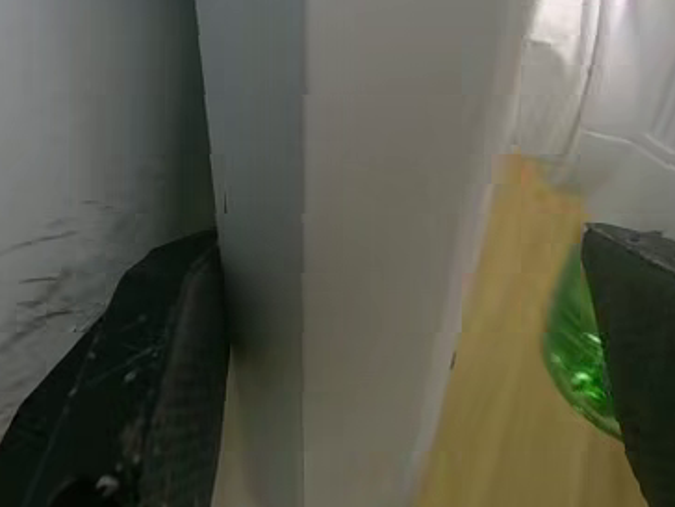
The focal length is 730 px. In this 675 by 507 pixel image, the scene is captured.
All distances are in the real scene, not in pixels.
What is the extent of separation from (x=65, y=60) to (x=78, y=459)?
0.124 feet

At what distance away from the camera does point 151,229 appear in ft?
0.311

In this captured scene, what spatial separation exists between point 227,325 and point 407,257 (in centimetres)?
2.2

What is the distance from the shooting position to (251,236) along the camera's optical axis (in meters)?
0.077

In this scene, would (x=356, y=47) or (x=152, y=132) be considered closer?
(x=356, y=47)

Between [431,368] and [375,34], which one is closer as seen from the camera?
[375,34]

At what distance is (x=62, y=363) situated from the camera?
0.068 m

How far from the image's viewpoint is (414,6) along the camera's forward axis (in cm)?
6.1

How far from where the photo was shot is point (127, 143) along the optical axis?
85 mm

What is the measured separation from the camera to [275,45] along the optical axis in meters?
0.063

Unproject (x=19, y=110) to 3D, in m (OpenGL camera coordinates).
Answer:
(-0.031, 0.014, -0.069)

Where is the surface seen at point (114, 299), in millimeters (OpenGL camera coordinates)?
(-24, -5, -79)

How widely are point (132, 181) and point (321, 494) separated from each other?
5.7 centimetres

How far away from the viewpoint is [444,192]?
0.265ft

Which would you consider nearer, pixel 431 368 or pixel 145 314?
pixel 145 314

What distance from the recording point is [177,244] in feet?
0.279

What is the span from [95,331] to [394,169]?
34 mm

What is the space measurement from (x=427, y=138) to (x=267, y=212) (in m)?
0.018

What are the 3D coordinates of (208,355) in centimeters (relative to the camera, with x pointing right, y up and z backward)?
(-1.4, -1.0, -7.8)

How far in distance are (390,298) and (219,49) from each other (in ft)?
0.116

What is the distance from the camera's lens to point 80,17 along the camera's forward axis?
70 mm
